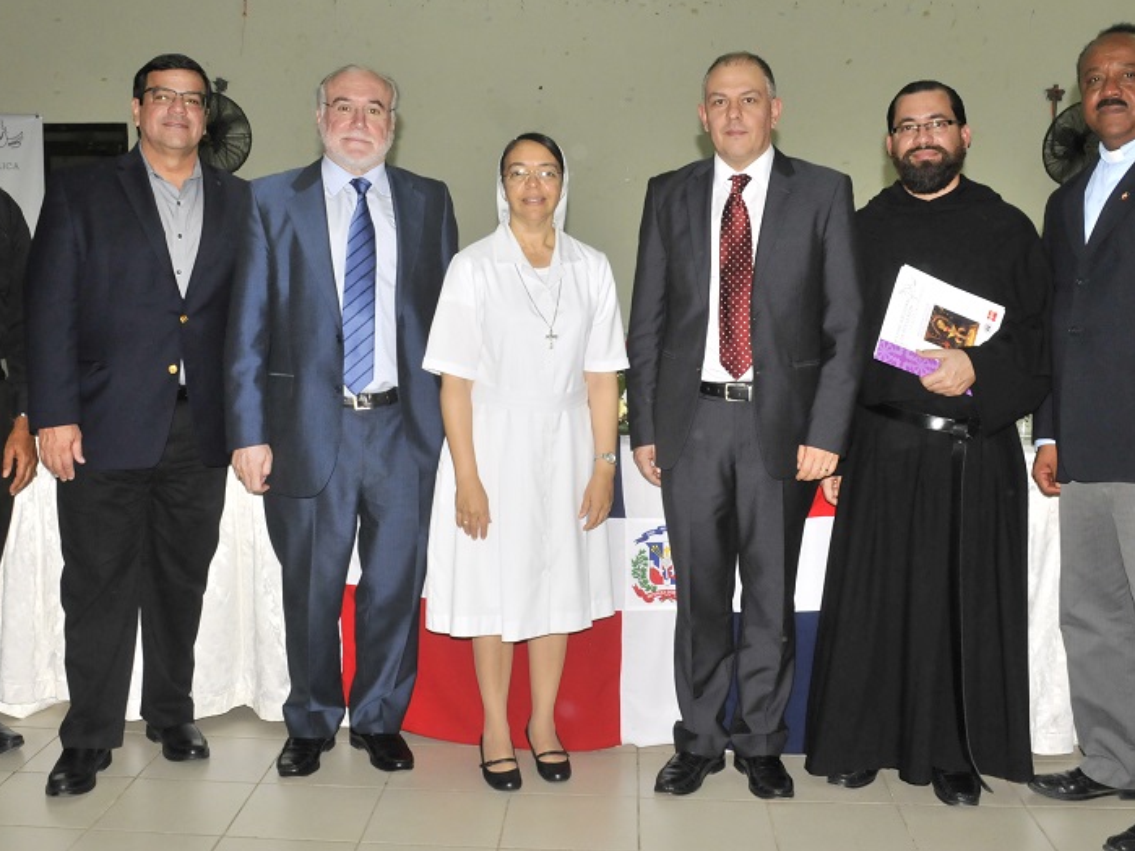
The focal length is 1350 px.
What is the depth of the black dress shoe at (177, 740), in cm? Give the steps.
Edge pixels: (150, 740), (205, 737)
Actual size parallel to the image plane ≈ 14.3 cm
Apparent size = √((205 - 150)² + (740 - 737)²) = 55 px
Depth = focal length × actual size / apparent size = 1350 × 14.3 / 55 = 351.0 cm
